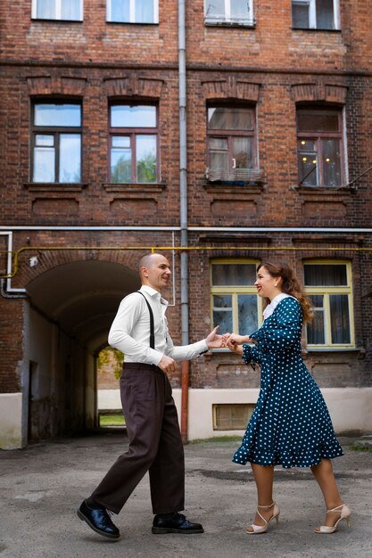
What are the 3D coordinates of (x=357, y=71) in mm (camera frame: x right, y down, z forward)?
(3844, -4655, 16156)

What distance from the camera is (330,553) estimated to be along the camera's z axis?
4738 mm

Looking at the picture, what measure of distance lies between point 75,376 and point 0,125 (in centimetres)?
1081

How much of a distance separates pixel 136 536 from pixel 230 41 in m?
13.0

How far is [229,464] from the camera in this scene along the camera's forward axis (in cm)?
1070

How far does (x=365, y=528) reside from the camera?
17.9 feet

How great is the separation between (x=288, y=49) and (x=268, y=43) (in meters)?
0.46

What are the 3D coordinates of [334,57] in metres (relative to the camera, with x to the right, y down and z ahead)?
(3.33, -4.99, 16.20)

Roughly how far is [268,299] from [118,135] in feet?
35.0

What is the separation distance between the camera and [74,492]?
25.1 ft

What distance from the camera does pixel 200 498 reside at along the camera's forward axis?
713 cm

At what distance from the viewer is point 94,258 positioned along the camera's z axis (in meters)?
15.0

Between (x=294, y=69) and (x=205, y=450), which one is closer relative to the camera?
(x=205, y=450)

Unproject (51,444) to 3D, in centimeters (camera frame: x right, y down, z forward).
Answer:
(-277, 340, 1479)

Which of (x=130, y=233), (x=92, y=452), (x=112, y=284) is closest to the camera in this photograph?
(x=92, y=452)

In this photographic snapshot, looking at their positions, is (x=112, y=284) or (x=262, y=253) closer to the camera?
(x=262, y=253)

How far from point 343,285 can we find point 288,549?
11381 millimetres

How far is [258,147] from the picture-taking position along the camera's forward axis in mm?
15797

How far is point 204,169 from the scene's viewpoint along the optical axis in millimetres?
15508

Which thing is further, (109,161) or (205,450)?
(109,161)

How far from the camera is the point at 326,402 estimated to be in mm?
14852

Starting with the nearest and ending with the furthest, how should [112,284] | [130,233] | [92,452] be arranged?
[92,452] → [130,233] → [112,284]

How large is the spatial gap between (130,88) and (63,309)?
6784mm
